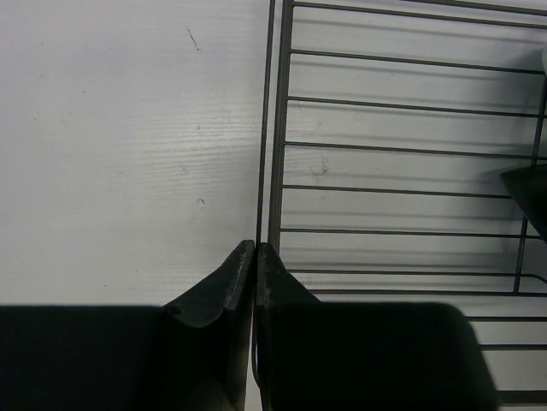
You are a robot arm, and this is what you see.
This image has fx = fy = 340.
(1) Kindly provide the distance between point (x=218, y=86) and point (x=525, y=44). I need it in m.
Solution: 0.236
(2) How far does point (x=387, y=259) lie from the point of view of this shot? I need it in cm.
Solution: 26.6
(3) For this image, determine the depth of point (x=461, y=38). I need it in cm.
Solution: 24.8
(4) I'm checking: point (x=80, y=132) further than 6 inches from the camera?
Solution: yes
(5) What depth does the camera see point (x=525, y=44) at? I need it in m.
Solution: 0.253
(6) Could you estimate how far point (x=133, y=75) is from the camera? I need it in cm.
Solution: 23.4
